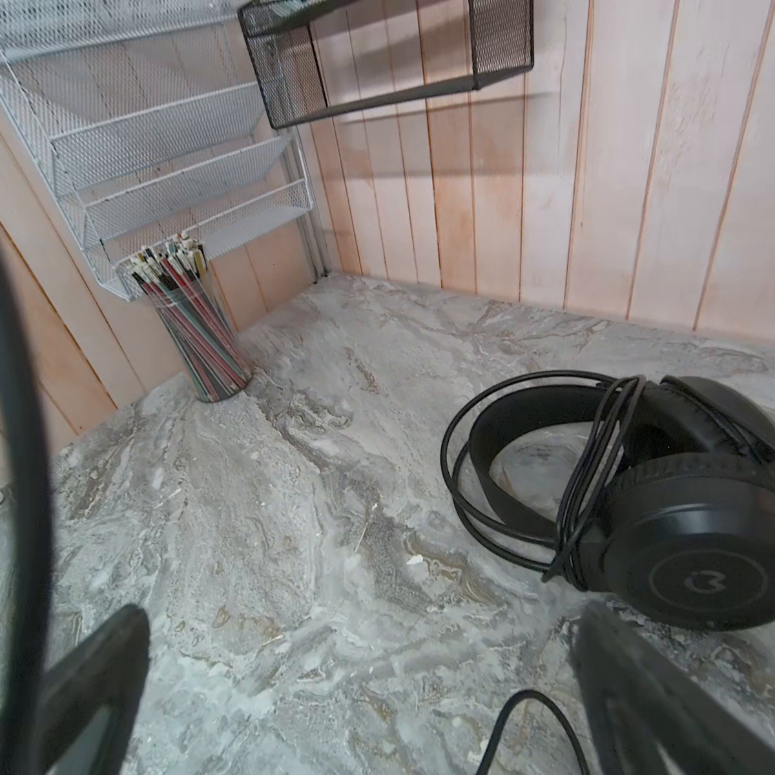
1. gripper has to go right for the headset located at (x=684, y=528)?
yes
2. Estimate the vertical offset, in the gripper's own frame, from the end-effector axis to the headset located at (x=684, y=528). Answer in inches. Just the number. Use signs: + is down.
2.9
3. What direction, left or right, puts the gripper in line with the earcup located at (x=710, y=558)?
right
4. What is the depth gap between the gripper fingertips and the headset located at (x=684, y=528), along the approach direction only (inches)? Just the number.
3.9
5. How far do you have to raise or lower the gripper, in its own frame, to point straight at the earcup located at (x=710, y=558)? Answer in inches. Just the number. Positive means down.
3.5
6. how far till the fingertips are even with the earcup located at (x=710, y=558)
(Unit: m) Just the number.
0.095
